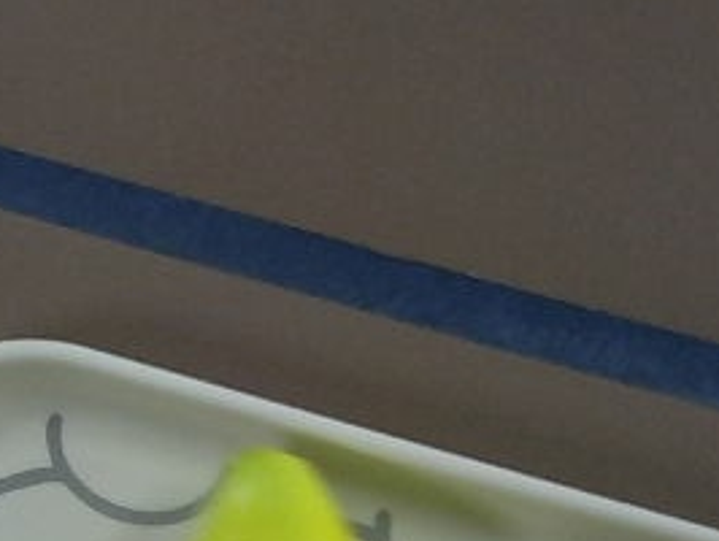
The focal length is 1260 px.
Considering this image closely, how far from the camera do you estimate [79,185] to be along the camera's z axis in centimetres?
20.5

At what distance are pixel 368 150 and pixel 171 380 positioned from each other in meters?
0.049

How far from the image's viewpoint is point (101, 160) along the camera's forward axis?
206 mm

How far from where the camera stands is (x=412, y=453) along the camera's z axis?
0.193 meters

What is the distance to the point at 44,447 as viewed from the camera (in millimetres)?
197

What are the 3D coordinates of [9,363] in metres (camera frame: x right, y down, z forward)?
(-0.054, 0.014, 0.192)

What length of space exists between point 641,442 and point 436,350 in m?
0.035

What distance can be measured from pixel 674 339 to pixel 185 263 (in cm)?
7.8

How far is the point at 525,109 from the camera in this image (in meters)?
0.207

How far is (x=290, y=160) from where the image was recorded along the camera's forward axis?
205mm

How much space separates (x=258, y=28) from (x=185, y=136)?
2.1 centimetres

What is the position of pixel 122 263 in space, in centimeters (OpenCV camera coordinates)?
(-3.8, -0.1, 20.3)

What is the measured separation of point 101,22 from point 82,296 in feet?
0.148

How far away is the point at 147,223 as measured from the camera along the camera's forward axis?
20.4 centimetres

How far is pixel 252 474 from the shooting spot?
0.586 feet

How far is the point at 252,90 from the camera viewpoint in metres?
0.207

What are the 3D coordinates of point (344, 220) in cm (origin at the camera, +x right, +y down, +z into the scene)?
(-0.3, -0.8, 20.4)
